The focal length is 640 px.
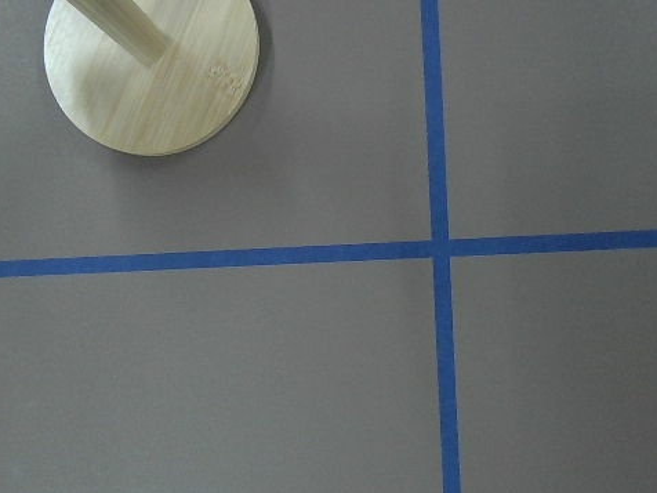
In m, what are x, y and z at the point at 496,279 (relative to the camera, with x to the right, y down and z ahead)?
(0.096, 0.019, 0.369)

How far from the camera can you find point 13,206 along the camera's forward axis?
390 millimetres

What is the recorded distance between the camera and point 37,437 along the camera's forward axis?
1.270 feet

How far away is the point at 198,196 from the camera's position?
0.38m

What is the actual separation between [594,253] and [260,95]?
21.2 cm

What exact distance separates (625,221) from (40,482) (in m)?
0.38

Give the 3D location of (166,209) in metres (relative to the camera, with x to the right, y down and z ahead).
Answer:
(-0.097, -0.022, 0.383)

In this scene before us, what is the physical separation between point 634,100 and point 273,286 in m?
0.23

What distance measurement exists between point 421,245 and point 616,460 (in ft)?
0.54

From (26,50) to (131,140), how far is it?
9.3cm

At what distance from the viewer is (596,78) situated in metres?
0.37

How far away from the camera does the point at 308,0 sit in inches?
14.91

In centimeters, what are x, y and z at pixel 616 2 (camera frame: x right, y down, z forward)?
(16.2, -13.8, 36.6)

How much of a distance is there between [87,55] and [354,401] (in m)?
0.26

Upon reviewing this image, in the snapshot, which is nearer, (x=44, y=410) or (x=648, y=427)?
(x=648, y=427)

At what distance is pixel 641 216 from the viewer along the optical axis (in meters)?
0.36

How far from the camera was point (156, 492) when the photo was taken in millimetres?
381

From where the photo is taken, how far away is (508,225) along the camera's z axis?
36.9cm

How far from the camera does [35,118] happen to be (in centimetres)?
39.0
